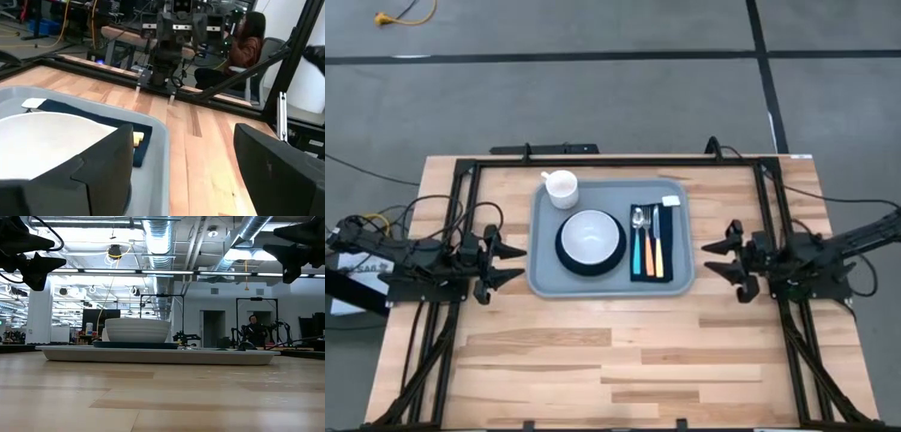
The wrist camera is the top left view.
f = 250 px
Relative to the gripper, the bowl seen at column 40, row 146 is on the left.
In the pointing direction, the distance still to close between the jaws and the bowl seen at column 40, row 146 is 17.6 centimeters.
